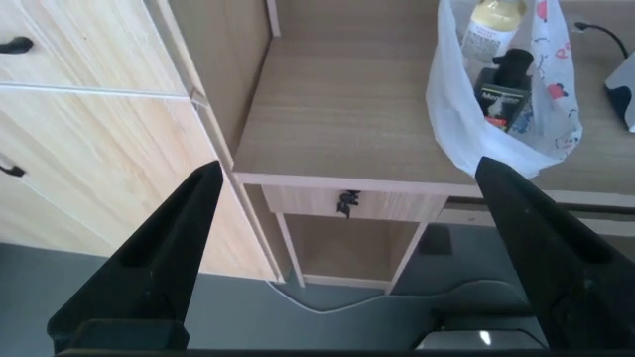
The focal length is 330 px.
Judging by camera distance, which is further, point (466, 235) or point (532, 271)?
point (466, 235)

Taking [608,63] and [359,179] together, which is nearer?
[359,179]

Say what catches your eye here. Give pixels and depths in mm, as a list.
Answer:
- bag [541, 129]: 472 mm

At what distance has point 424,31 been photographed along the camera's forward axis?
2.168 feet

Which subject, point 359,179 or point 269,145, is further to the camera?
point 269,145

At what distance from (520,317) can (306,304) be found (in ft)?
2.213

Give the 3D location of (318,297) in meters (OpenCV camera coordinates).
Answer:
(0.009, 0.372, 1.089)

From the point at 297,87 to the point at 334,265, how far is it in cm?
62.0

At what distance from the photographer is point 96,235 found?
3.071ft

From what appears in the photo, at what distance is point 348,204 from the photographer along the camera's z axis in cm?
55.8

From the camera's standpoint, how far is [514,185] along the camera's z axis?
0.108 m

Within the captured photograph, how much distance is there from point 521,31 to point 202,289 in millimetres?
1108

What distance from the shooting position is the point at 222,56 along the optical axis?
463 millimetres

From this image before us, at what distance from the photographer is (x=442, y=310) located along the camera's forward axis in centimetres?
104.7

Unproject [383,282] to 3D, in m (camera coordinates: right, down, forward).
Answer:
(0.204, 0.296, 1.007)

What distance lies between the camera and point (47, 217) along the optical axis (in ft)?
2.898

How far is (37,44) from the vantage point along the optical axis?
36.9 cm

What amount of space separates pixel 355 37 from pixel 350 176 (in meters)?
0.339
